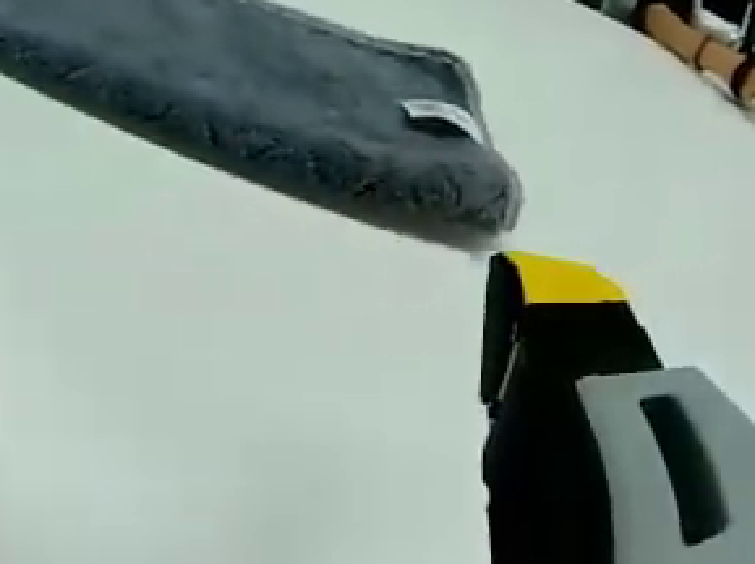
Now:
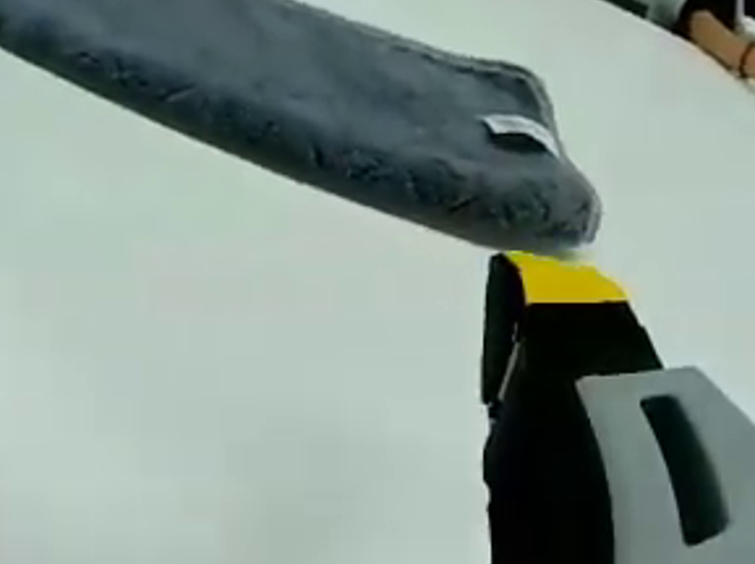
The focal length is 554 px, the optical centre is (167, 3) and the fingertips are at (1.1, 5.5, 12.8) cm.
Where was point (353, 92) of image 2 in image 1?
[264, 74]
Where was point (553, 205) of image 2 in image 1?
[467, 190]
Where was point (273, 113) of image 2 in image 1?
[173, 94]
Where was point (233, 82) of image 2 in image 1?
[133, 61]
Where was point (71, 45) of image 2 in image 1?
out of view
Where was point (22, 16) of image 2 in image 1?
out of view
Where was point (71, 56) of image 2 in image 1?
out of view
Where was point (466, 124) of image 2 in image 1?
[383, 107]
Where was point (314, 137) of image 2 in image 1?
[211, 116]
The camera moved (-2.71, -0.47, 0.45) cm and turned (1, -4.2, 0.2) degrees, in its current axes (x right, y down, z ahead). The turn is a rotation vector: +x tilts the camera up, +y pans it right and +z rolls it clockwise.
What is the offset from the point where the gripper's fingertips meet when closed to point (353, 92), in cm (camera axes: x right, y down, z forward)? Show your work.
In image 1: (264, 74)
Lens distortion: too large to triangulate
Depth by eye ≈ 28.3 cm
Right of the camera ≈ 10.0 cm
Down from the camera ≈ 4.8 cm
Offset = (right, down, depth) - fingertips = (10.0, 4.8, 28.3) - (1.1, 5.5, 12.8) = (8.9, -0.7, 15.5) cm
Between the fingers? no
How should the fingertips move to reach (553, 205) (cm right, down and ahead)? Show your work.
In image 1: (467, 190)
Lens distortion: too large to triangulate
Depth by eye ≈ 19.2 cm
Right of the camera ≈ 17.3 cm
Down from the camera ≈ 9.1 cm
Offset = (right, down, depth) - fingertips = (17.3, 9.1, 19.2) - (1.1, 5.5, 12.8) = (16.2, 3.6, 6.4) cm
Between the fingers? no
